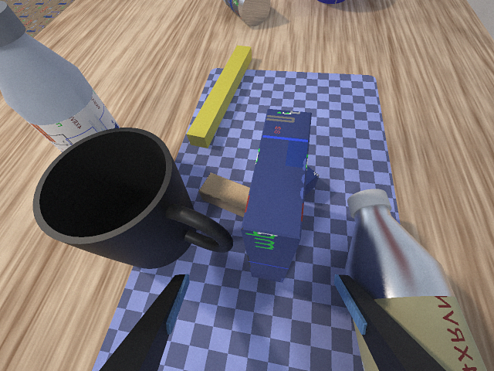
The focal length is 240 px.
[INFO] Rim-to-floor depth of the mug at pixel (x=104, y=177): 8.1 cm
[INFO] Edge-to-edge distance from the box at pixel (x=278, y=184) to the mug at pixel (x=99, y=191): 1.3 cm
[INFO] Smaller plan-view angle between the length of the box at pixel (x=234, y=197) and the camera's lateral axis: 26 degrees
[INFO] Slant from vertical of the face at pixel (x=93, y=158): 2 degrees
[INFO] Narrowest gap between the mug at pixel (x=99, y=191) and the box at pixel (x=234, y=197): 1.0 cm
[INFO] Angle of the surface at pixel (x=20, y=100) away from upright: 24 degrees
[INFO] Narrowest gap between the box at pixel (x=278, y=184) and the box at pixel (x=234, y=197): 0.7 cm
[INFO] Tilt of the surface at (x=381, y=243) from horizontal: 35 degrees
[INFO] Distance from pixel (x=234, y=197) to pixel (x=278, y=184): 10.8 cm
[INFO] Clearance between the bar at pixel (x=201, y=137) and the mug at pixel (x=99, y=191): 6.4 cm
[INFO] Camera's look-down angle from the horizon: 59 degrees
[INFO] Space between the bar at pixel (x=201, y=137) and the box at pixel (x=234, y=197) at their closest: 4.8 cm
